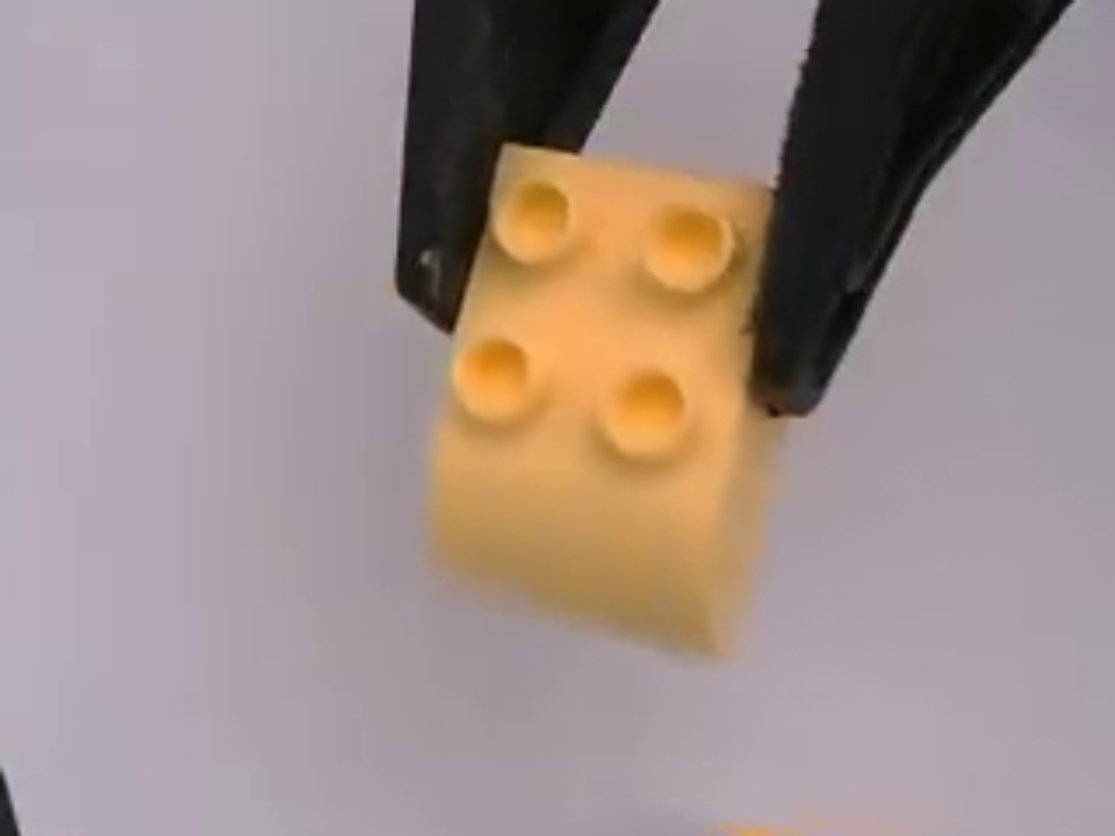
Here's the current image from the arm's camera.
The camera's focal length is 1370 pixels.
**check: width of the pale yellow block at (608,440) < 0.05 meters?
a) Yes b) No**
a

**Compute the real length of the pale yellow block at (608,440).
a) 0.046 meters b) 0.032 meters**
a

